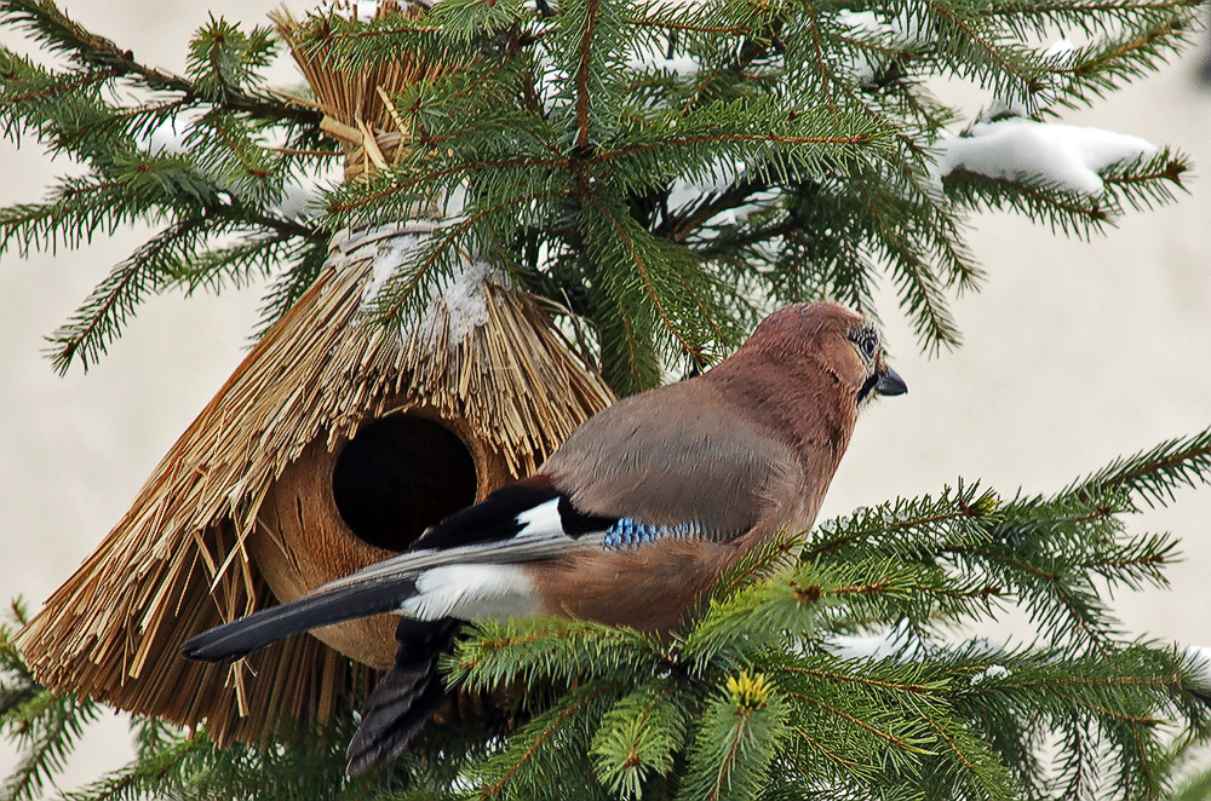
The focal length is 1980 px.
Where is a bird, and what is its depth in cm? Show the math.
Position in the image: (612, 513)
Opposite edges: (194, 658), (884, 362)
Apparent size = √((884 - 194)² + (658 - 362)²) = 751 px
True size ≈ 31.5 cm
Distance from the camera = focal length × true size / apparent size = 1980 × 31.5 / 751 = 83.0 cm
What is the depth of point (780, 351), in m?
0.90
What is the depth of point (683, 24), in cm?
86.0
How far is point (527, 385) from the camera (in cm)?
91.4
